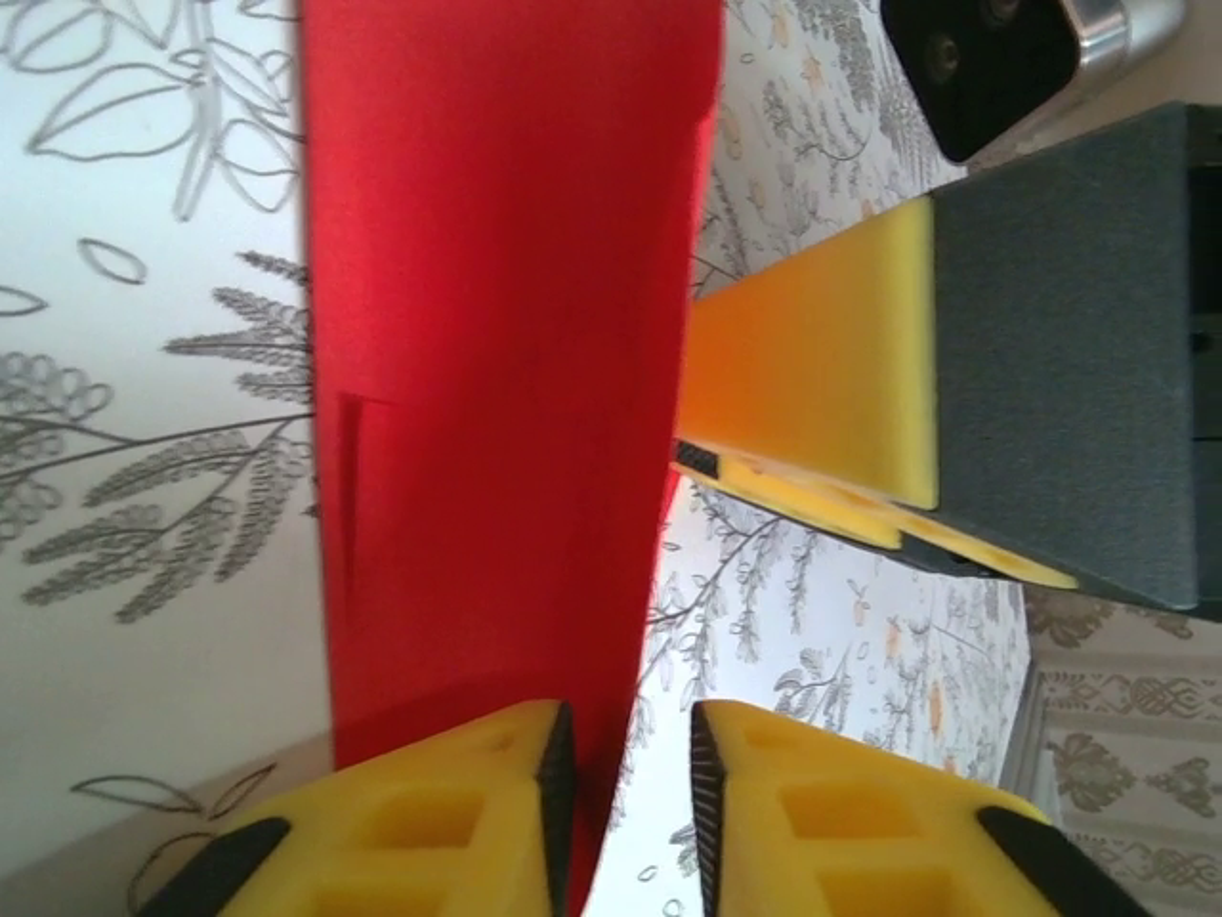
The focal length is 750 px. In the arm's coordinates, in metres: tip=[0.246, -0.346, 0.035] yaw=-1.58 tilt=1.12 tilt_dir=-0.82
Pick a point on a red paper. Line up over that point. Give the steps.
Red paper: at (506, 151)
Where the gripper would land: (596, 729)
Offset right in the image ≈ -0.016 m
Offset up in the image ≈ 0.078 m
Image right, in the arm's axes = (cos(yaw), sin(yaw)) = (cos(-1.58), sin(-1.58)) = (-0.009, -1.000)
Image up, in the arm's axes = (-sin(yaw), cos(yaw)) = (1.000, -0.009)
Move = offset right × image right + offset up × image up = -0.016 × (-0.009, -1.000) + 0.078 × (1.000, -0.009) = (0.078, 0.015) m
Goal = tip + move = (0.246, -0.346) + (0.078, 0.015) = (0.324, -0.331) m
Distance to move = √(0.078² + 0.015²) = 0.079 m
Already lined up (within 0.02 m)? 0.079 ≥ 0.02, so no
